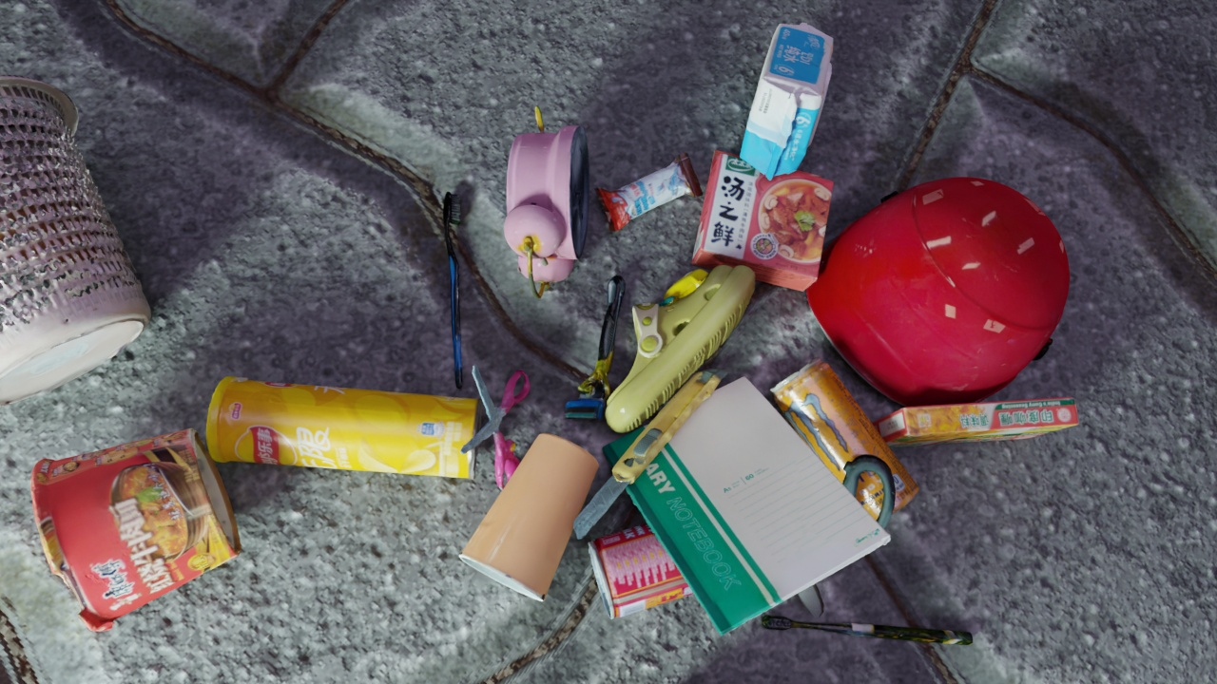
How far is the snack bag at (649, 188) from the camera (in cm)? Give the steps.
Edges: (604, 211), (695, 173)
True size ≈ 9.4 cm
Size in the image = sqrt((695 - 604)^2 + (211 - 173)^2) = 99 px
Focal length ≈ 870 px
Depth = focal length * true size / size in the image = 870 * 9.4 / 99 = 82.6 cm
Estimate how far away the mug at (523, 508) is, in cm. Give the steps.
Edges: (569, 441), (498, 583)
True size ≈ 13.2 cm
Size in the image = sqrt((569 - 498)^2 + (583 - 441)^2) = 159 px
Depth = focal length * true size / size in the image = 870 * 13.2 / 159 = 72.2 cm
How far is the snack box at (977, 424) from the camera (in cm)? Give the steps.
Edges: (877, 428), (1079, 415)
True size ≈ 18.0 cm
Size in the image = sqrt((1079 - 877)^2 + (428 - 415)^2) = 202 px
Depth = focal length * true size / size in the image = 870 * 18.0 / 202 = 77.5 cm
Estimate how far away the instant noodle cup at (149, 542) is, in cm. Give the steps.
Edges: (44, 555), (227, 494)
True size ≈ 14.9 cm
Size in the image = sqrt((227 - 44)^2 + (555 - 494)^2) = 193 px
Depth = focal length * true size / size in the image = 870 * 14.9 / 193 = 67.2 cm
